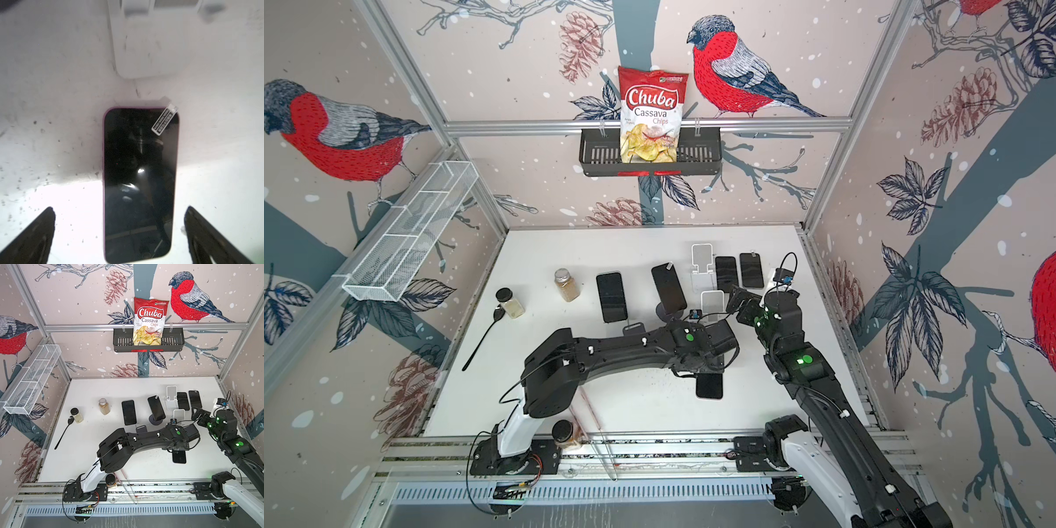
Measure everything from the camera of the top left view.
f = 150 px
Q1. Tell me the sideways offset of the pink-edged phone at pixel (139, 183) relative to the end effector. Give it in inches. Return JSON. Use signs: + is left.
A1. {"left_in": -0.8}

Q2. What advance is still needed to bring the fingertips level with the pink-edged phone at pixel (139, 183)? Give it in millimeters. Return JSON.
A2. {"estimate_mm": 42}

